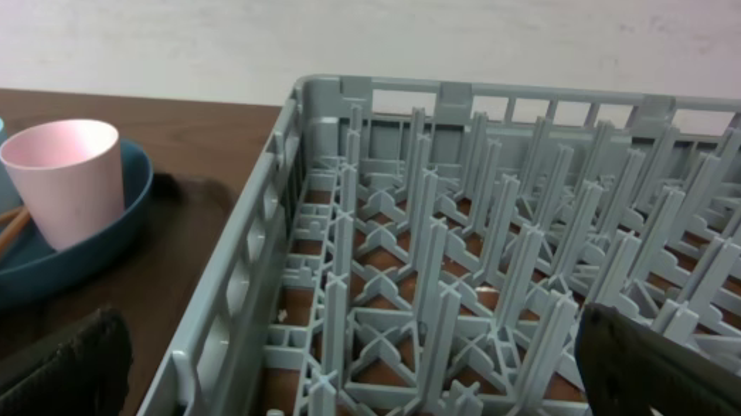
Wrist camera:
Report the distance the plate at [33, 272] lies ahead of the fingertips along the gripper's heading.
About 156 millimetres.
L/R offset to the pink cup from the tips?
180 millimetres to the left.
Give the horizontal offset in the image from the fingertips to the plate.
191 millimetres to the left.
